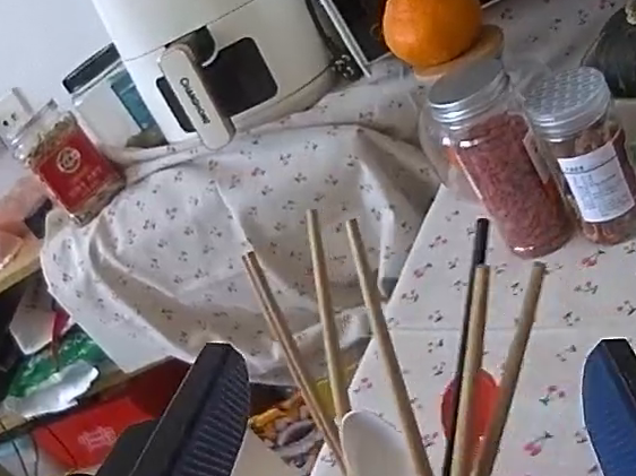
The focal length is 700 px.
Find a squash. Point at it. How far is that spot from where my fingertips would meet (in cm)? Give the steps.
Where the fingertips would meet: pixel (425, 369), depth ≈ 12.9 cm
Squash: pixel (429, 16), depth ≈ 53.9 cm
Ahead = object depth − fingertip depth = 53.9 − 12.9 = 41.0 cm
Right of the fingertips ≈ 0.7 cm
Down from the fingertips ≈ -16.3 cm
Distance = √(ahead² + right² + down²) = √(41.0² + 0.7² + (-16.3)²) = 44.1 cm
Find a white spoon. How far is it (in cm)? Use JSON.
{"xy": [372, 446], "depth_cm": 26.7}
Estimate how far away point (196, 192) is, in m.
0.752
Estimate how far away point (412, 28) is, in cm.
54.6
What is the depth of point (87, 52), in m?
0.981
